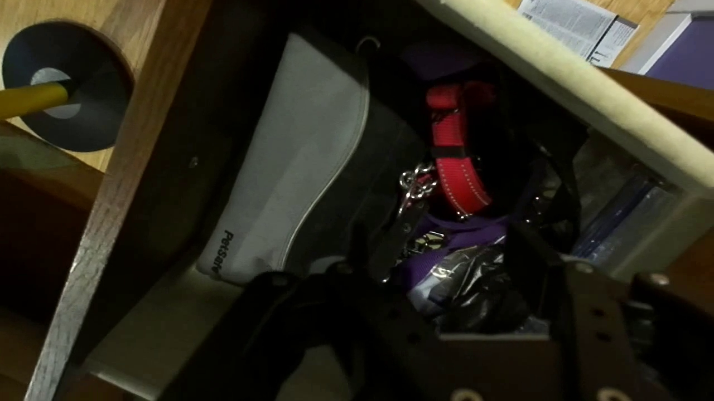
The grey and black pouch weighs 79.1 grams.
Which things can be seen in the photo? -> An open drawer holds a grey and black pouch, a red strap with light stitching, a metal chain, and purple and black items, with a black disc on a yellow rod outside it.
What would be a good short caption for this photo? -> Pet gear in an open drawer
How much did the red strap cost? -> Can't tell from the photo.
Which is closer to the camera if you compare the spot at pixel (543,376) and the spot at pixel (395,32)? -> spot at pixel (543,376)
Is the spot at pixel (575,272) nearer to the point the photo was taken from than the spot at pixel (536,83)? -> Yes
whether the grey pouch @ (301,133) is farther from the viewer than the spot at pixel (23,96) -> No
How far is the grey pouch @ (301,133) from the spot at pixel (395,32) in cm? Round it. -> 11
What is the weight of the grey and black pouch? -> The grey and black pouch weighs 79.1 grams.
